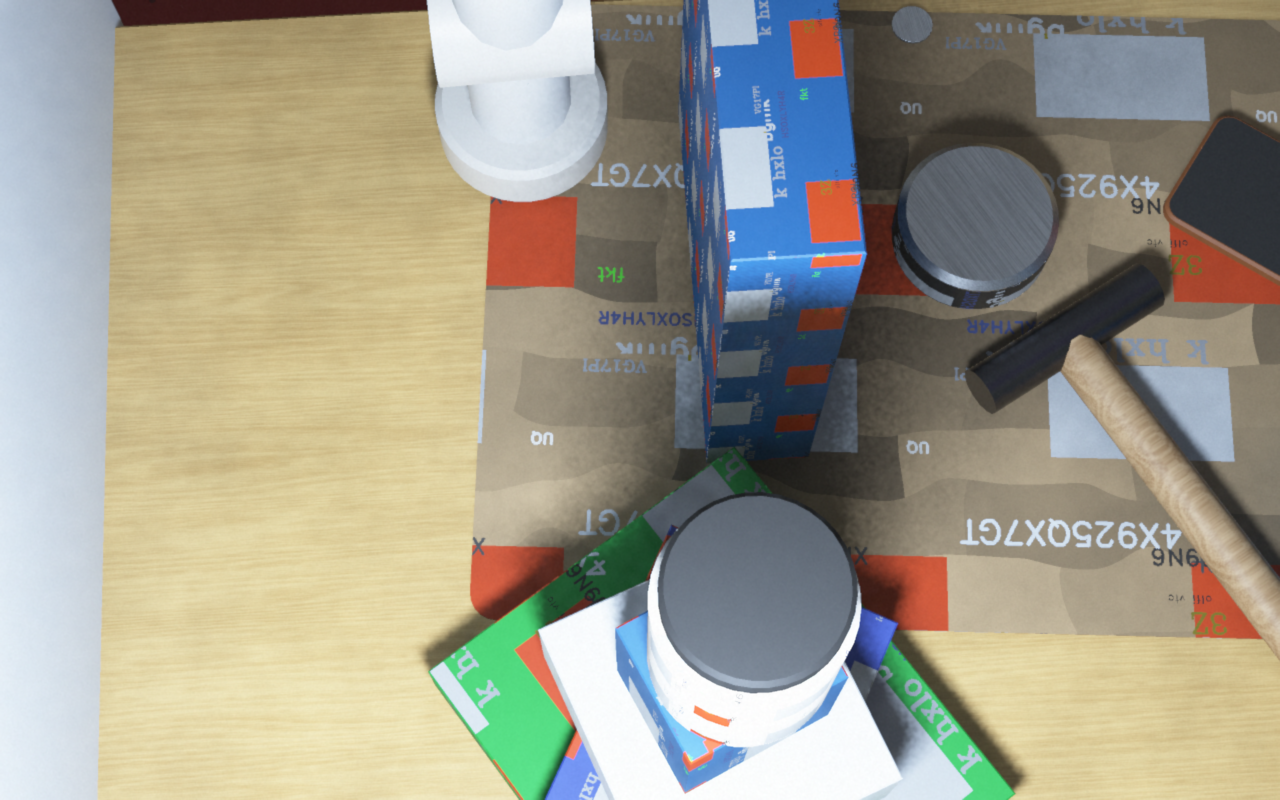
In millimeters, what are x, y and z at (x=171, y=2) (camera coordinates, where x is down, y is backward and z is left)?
(-366, -1850, 432)

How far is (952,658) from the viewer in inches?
39.91

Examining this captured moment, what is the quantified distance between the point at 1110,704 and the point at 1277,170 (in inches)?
12.21

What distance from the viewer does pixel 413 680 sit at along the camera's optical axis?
3.311 ft

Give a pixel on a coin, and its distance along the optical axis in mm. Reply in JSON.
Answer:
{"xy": [912, 24], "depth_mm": 1125}

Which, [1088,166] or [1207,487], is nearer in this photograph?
[1207,487]

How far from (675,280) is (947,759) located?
29.4 cm

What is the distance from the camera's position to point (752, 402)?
0.953 m

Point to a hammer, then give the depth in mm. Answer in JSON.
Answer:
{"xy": [1134, 429], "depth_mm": 1026}

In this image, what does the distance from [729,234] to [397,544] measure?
12.74 inches

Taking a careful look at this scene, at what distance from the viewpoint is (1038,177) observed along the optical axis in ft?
3.474

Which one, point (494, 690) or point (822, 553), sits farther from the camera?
point (494, 690)

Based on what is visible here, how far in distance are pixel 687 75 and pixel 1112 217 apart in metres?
0.258

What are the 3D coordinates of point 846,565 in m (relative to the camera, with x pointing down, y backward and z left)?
(0.056, -0.684, -0.070)

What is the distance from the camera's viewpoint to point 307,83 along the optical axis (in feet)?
3.658

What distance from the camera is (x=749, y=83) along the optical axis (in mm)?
808

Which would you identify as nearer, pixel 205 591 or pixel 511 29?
pixel 511 29

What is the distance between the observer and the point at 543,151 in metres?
1.063

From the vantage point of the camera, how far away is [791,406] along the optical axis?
96.3cm
